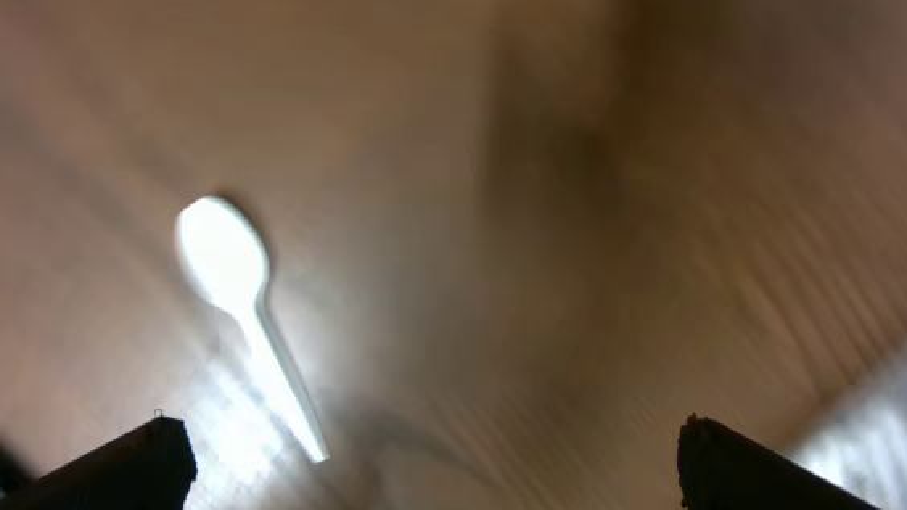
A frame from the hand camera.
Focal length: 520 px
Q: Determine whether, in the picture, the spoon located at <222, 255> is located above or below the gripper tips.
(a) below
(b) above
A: (b) above
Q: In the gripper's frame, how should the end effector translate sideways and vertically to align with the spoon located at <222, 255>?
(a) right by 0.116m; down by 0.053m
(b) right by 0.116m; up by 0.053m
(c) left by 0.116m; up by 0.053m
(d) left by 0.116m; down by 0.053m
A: (d) left by 0.116m; down by 0.053m
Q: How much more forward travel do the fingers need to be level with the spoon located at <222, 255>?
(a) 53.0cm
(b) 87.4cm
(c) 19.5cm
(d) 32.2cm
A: (c) 19.5cm
